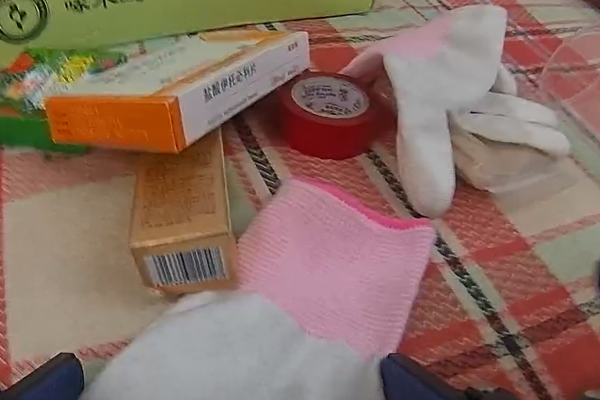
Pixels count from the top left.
> Starting at the red tape roll in the picture, which direction, left or right, leads horizontally to the green packet at (11, 118)?
left
> To stop the green packet at (11, 118) from being pushed sideways into the red tape roll, which side of the green packet at (11, 118) should a stopper go on, right or left, as the camera sees it?
right
